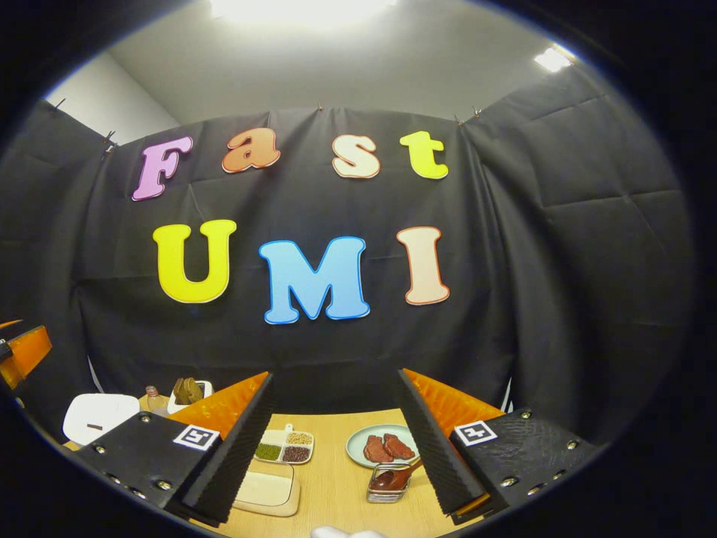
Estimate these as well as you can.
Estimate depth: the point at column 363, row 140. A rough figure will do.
89 cm
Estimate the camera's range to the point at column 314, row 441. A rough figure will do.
49 cm
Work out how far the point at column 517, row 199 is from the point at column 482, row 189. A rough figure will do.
19 cm
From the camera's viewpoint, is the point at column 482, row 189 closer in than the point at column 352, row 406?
No
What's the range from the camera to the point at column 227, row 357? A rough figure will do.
67 cm
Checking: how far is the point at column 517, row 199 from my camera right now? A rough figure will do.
79 cm
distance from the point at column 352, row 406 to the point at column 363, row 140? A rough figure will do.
118 cm
